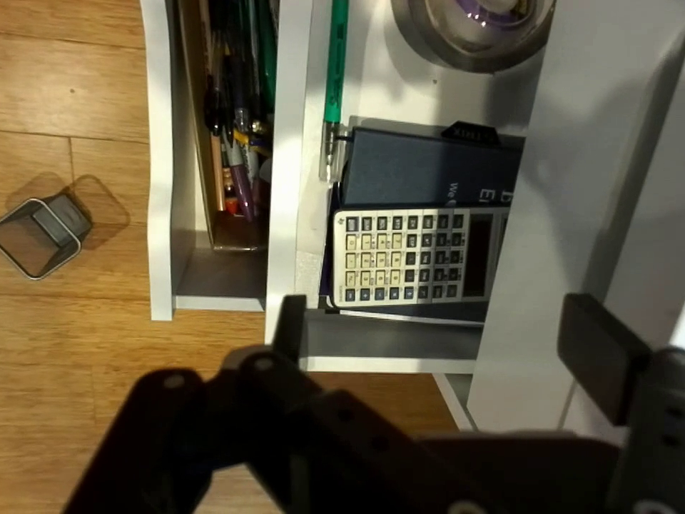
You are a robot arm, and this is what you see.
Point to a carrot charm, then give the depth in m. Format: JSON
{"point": null, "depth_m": null}

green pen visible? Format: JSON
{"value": true}

